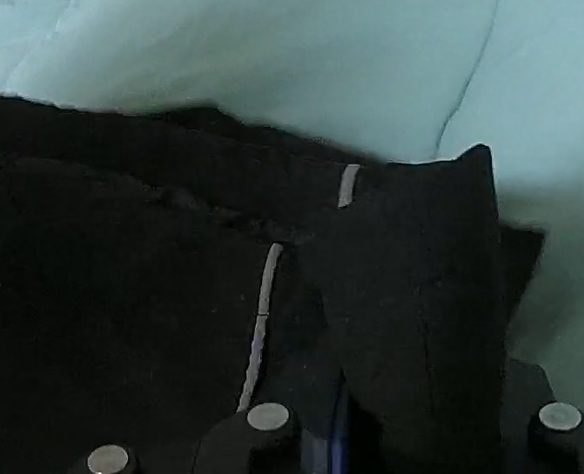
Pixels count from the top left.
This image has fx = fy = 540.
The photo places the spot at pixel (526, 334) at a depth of 21.2 centimeters.
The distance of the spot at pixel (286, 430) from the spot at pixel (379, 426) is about 1.8 centimeters.
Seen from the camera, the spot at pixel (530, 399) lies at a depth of 8.6 centimeters.
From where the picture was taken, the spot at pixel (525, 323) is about 21.3 centimeters away.
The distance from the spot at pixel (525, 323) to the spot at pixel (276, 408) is 16.1 centimeters.
